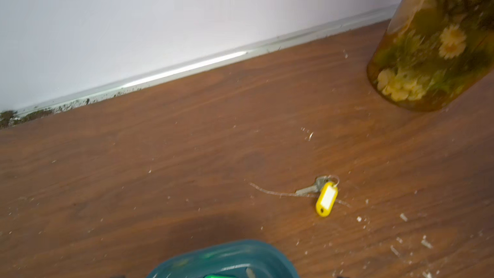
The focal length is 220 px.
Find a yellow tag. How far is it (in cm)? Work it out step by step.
Position in the image: (327, 199)
Edges: (320, 216), (333, 182)
Size in pixels = sqrt((333 - 320)**2 + (216 - 182)**2) = 36 px
Real size ~ 4.7 cm
Distance from the camera = focal length * real size / size in pixels = 220 * 4.7 / 36 = 28.7 cm
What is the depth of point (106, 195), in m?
0.319
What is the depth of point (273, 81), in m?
0.398
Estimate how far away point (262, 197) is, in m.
0.304
